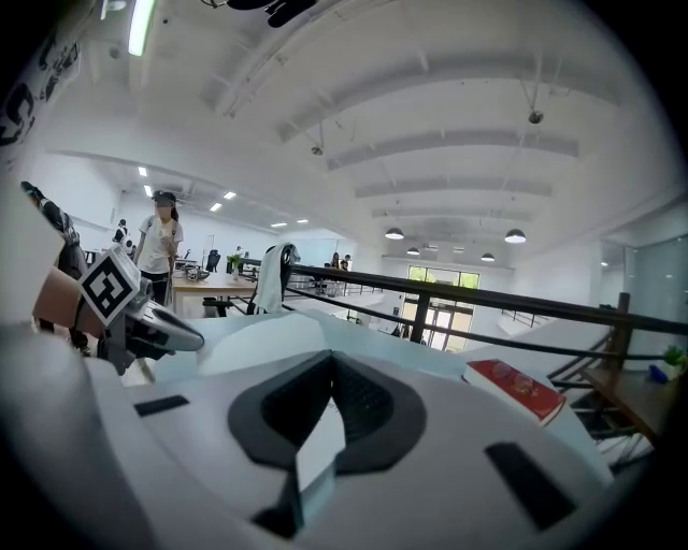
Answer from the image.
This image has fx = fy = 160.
depth to the surface at column 320, row 198 - 3.9 m
camera proximity the surface at column 441, row 218 vs the surface at column 219, row 173 - The surface at column 219, row 173
the surface at column 410, row 198 distance from viewpoint - 4.3 m
the surface at column 251, row 135 camera depth - 2.2 m
